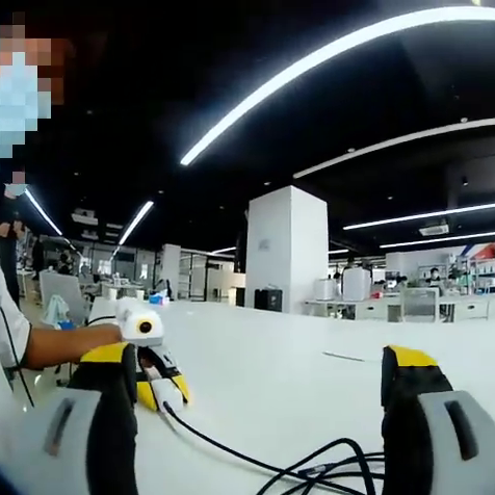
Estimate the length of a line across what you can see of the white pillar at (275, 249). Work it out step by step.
Actual size ≈ 151.1 cm
Edge pixels: (247, 249), (328, 250)
Size in pixels = √((328 − 247)² + (250 − 249)²) = 81 px
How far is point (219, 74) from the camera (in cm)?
167.0
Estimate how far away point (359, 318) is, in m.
2.319
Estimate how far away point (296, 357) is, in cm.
53.2
